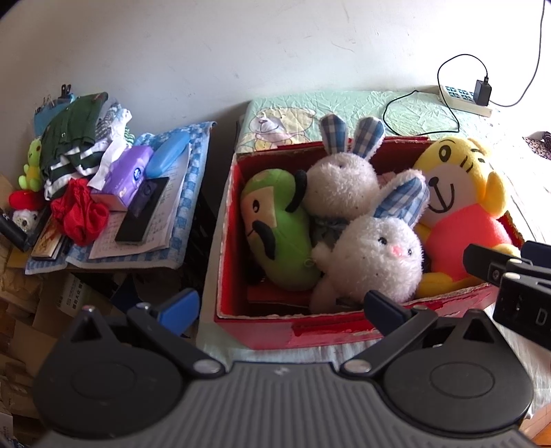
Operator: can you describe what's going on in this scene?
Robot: a black gripper is in front of a table set against a pale wall, with an open container of stuffed toys on it. to the left is a smaller surface with a checked cover, cluttered with folded clothes, a dark phone-like item and other bits. a power strip with a black plug sits at the back right.
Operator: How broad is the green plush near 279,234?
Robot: 7 centimeters
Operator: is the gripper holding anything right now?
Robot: no, the black gripper at the bottom of the view doesn't appear to be holding anything.
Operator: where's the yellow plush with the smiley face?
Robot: it's in the red box, on the right side next to the white bunnies.
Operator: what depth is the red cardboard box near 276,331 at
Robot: 19 centimeters
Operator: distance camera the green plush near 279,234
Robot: 23 centimeters
